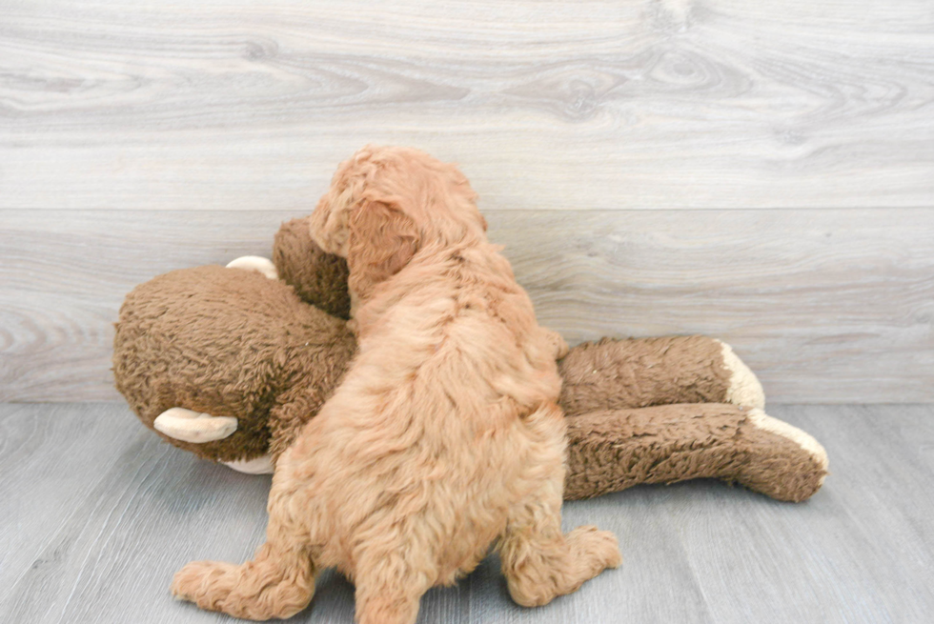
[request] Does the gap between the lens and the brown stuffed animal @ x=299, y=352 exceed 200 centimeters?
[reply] nope
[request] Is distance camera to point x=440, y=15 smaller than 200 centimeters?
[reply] yep
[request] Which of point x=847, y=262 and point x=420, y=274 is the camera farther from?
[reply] My answer is point x=847, y=262.
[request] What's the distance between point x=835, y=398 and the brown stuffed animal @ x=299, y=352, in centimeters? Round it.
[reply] Close to 60 centimeters.
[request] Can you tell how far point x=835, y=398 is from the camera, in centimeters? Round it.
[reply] 100 centimeters, roughly.
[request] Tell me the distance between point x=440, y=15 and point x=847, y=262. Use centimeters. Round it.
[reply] About 49 centimeters apart.
